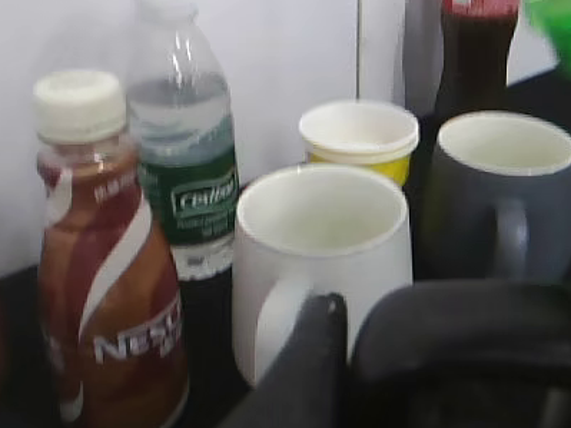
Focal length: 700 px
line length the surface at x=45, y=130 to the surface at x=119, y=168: 0.03 m
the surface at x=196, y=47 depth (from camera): 0.37 m
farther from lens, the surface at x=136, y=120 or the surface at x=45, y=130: the surface at x=136, y=120
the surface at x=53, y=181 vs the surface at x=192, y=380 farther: the surface at x=192, y=380
